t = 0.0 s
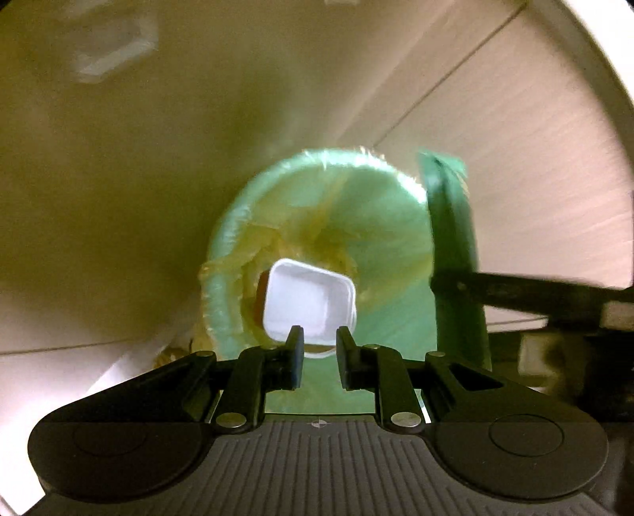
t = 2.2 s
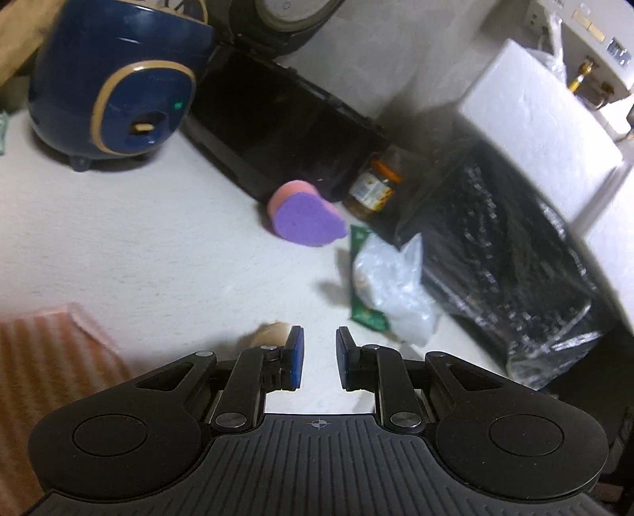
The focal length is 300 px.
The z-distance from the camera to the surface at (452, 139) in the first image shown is 29.4 cm.
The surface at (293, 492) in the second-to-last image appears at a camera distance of 4.0 cm.
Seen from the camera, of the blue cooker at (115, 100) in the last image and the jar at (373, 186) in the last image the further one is the jar.
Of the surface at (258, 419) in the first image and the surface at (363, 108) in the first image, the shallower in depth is the surface at (258, 419) in the first image.
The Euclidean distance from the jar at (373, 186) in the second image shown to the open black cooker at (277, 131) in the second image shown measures 25.4 cm.
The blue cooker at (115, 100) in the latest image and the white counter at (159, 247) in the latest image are 14.6 cm apart.
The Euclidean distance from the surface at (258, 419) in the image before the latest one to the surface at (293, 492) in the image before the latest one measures 2.4 cm.
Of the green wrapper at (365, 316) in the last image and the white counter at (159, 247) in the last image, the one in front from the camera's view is the white counter.
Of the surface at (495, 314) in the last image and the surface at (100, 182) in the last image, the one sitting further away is the surface at (495, 314) in the last image.
